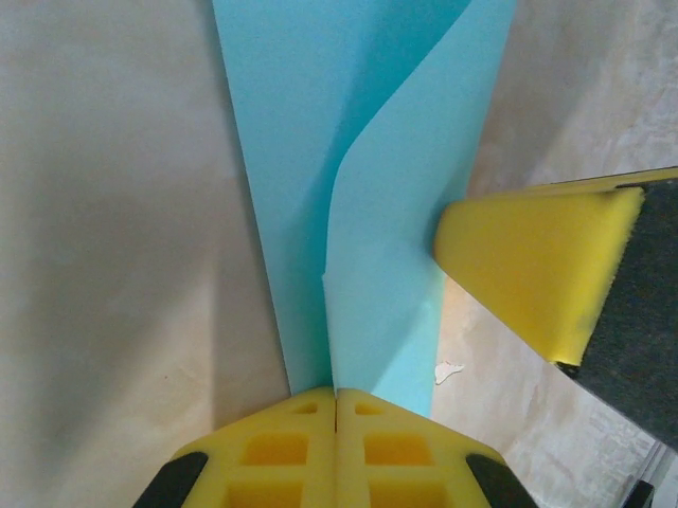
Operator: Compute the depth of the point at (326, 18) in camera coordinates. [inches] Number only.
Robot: 3.0
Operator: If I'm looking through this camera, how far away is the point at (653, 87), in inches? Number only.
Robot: 8.2
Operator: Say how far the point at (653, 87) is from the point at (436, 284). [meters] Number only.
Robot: 0.193
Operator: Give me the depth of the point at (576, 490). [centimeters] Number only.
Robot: 24.2
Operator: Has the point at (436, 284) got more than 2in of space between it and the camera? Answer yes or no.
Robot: Yes
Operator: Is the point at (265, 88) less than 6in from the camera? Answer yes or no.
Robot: Yes
